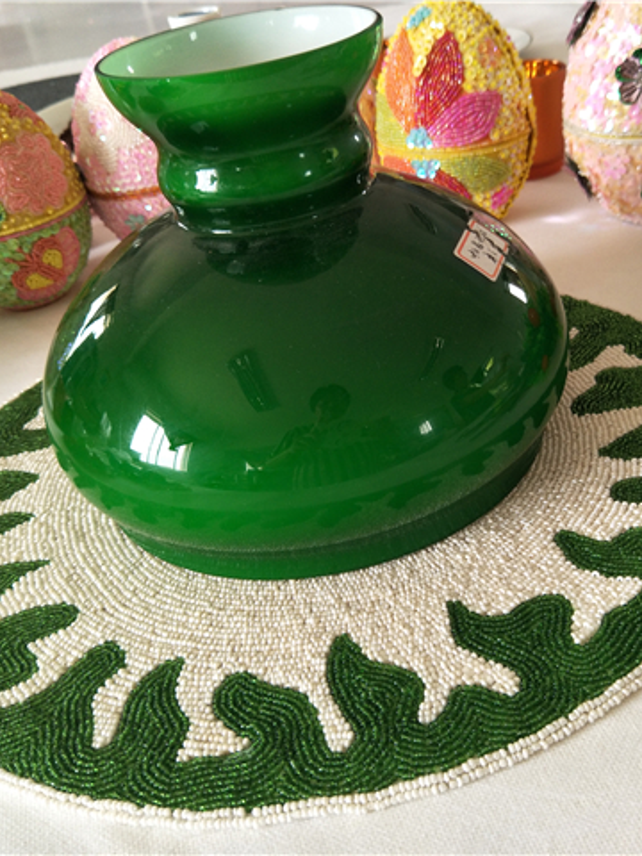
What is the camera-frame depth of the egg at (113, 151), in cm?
53.1
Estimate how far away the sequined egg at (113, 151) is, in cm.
53.1
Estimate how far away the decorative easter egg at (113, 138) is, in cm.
53.1
